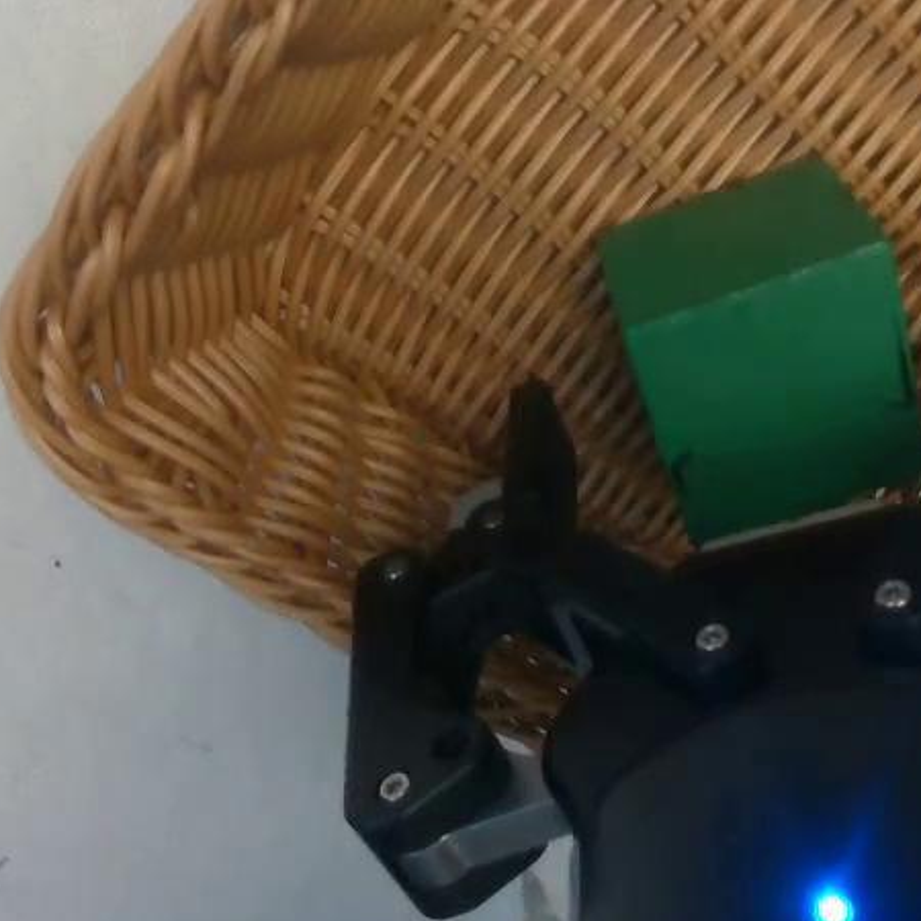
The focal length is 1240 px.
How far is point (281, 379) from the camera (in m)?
0.263
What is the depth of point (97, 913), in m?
0.377
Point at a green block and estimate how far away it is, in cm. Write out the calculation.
Position in the image: (756, 291)
Edge pixels: (641, 390), (902, 306)
Size in the image = √((902 − 641)² + (390 − 306)²) = 274 px
Real size ≈ 4.8 cm
Distance from the camera = focal length × real size / size in the image = 1240 × 4.8 / 274 = 21.7 cm
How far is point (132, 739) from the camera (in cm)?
34.2
